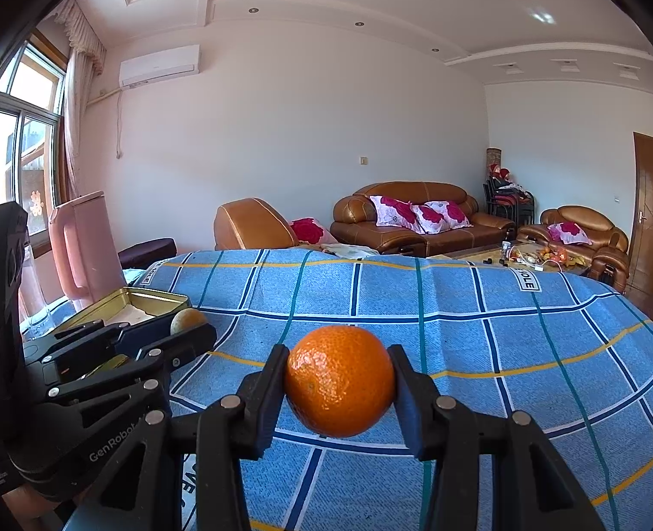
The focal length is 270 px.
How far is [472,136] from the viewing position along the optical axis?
3.322 m

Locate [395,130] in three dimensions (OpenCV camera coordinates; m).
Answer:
(0.818, -1.643, 2.827)

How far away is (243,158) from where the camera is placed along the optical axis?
2.293m

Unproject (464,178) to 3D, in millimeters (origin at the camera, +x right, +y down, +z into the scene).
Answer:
(2042, -1338, 3430)

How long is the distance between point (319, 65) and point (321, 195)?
59.77 inches

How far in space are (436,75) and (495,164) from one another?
161.7 cm

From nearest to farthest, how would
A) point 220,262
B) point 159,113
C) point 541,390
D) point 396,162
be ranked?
point 541,390 < point 220,262 < point 159,113 < point 396,162

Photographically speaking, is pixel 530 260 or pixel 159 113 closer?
pixel 530 260

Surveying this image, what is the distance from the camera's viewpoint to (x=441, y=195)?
115.77 inches

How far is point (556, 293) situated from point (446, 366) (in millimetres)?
204

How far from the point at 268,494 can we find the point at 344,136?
2951mm

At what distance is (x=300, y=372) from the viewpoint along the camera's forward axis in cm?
9.1

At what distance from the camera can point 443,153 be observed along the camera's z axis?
318.1 cm

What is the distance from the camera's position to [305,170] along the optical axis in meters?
2.573

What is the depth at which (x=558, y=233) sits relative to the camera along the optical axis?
7.063 ft

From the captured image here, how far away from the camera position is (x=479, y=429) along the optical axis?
0.192 ft

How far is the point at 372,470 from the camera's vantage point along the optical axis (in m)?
0.137

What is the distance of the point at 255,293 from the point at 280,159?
93.56 inches

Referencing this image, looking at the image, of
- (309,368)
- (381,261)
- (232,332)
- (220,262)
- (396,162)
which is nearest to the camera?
(309,368)

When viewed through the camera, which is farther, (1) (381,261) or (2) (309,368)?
(1) (381,261)

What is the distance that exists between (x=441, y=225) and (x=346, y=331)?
2628mm

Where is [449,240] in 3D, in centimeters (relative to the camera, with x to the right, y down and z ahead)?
(114.2, -24.1, 226.1)
